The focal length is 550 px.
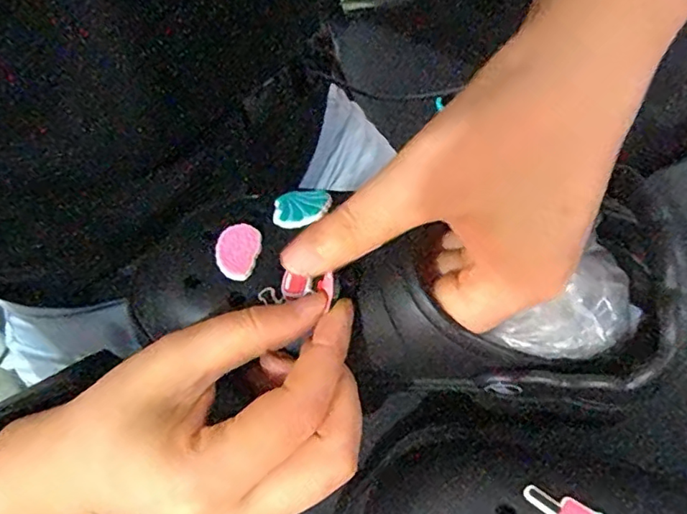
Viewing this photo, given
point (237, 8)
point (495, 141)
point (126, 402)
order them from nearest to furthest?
1. point (495, 141)
2. point (126, 402)
3. point (237, 8)

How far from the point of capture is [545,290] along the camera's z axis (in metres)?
0.17

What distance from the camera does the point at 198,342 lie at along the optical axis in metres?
0.20

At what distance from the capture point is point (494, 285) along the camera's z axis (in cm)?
17.6

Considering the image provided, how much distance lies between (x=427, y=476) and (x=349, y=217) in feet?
0.35

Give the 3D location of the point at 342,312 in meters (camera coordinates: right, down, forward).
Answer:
(0.000, 0.020, 0.198)

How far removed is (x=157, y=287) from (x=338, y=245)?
1.064 feet

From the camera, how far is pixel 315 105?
48.0cm

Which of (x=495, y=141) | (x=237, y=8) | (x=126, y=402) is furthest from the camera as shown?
(x=237, y=8)

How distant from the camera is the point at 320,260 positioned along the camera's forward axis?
0.18 m

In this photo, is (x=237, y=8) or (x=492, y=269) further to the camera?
(x=237, y=8)

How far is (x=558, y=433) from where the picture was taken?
0.20m

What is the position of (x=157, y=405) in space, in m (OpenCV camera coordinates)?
(-0.063, 0.050, 0.184)

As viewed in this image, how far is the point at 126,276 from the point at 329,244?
328 mm

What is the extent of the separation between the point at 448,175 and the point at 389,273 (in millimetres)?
49

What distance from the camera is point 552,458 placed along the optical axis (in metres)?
0.20

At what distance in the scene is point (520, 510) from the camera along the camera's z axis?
0.643 ft

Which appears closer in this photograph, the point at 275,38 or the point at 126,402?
the point at 126,402

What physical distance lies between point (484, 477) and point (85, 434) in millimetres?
144

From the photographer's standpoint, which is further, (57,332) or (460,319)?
(57,332)

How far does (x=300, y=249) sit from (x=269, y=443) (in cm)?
6.3

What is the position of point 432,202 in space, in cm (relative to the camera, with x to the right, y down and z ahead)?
(2.7, -1.7, 16.9)

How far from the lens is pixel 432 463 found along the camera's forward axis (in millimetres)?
210
